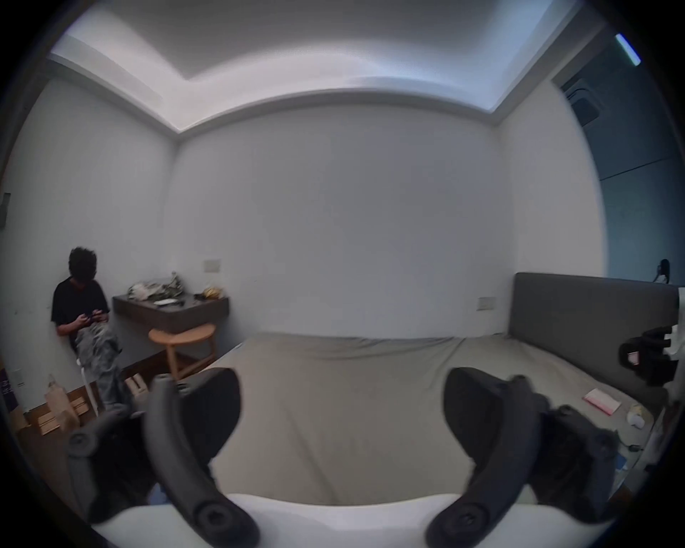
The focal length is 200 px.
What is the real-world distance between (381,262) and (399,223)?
299 millimetres

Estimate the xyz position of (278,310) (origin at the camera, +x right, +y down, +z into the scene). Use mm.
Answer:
(-470, 262, 1420)

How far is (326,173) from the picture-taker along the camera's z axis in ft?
4.417

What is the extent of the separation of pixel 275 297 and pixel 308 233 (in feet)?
1.697

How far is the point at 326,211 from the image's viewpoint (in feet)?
4.461

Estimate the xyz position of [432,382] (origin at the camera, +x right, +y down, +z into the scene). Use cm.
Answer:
(41.3, 49.3, 78.6)

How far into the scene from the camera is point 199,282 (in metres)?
1.465

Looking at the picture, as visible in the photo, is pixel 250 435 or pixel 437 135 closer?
pixel 250 435

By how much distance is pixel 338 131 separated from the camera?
1321mm

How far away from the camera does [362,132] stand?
4.288 feet

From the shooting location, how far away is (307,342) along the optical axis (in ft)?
4.176

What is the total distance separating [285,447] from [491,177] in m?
2.053

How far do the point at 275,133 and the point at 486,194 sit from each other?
1766 mm

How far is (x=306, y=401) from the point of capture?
2.218 feet

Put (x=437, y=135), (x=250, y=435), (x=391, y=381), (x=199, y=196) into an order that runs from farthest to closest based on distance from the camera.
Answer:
(x=199, y=196) > (x=437, y=135) > (x=391, y=381) > (x=250, y=435)

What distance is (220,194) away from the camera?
1.414m

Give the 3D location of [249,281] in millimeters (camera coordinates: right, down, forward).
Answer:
(-706, 50, 1428)

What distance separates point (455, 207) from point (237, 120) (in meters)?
2.039

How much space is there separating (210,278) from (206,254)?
0.199 metres

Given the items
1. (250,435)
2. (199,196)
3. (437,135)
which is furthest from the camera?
(199,196)

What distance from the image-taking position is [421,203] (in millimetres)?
1306

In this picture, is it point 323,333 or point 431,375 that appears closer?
point 431,375
